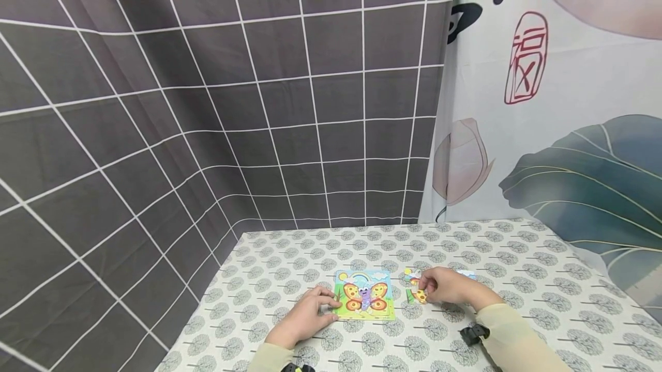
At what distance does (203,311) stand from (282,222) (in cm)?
37.1

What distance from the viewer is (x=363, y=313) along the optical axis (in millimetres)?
576

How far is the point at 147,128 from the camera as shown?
1.826ft

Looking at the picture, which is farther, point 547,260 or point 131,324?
point 547,260

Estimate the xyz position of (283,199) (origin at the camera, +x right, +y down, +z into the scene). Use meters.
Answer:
(-0.151, 0.053, 0.823)

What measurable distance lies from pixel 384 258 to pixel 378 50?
60.2 centimetres

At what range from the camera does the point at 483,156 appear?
65.9cm

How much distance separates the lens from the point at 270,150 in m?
0.69

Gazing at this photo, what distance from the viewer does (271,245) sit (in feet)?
2.73

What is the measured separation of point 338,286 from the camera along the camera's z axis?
65.1 centimetres

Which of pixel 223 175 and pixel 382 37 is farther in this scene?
pixel 223 175

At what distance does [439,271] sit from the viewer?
1.815 ft

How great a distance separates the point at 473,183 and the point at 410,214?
21.2cm

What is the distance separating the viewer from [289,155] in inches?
27.27

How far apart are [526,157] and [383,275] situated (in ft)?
1.74

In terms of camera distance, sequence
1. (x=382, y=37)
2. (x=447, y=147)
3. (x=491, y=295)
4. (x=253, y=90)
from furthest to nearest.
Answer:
(x=447, y=147), (x=253, y=90), (x=382, y=37), (x=491, y=295)

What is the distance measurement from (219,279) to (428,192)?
695 mm

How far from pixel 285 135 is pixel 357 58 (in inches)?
10.70

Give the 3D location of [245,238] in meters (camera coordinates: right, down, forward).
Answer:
(-0.294, 0.208, 0.872)

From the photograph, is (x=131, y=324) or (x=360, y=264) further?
(x=360, y=264)

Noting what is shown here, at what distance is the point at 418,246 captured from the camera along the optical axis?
741 millimetres

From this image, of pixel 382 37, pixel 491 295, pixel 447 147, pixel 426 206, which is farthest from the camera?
pixel 426 206

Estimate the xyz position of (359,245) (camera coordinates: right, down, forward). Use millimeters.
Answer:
(103, 212, 778)
